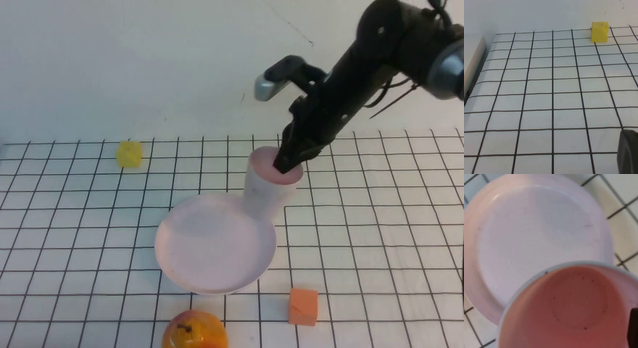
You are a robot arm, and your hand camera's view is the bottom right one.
The plate @ 536,235 appears at a camera distance of 10.7 in.
The distance between the lens and the surface at 590,205 is 10.0 in.
Looking through the camera, the surface at 473,212 is about 11.1 in away.
Relative to the camera, the surface at 514,207 sits at a depth of 11.0 in.
Seen from the camera, the surface at 540,180 lies at a depth of 10.6 in.
The surface at 615,192 has a depth from the camera of 10.1 in.
The surface at 492,315 has a depth from the camera of 10.7 in.
From the plate @ 536,235 to the surface at 590,205 it is 2.9 in.
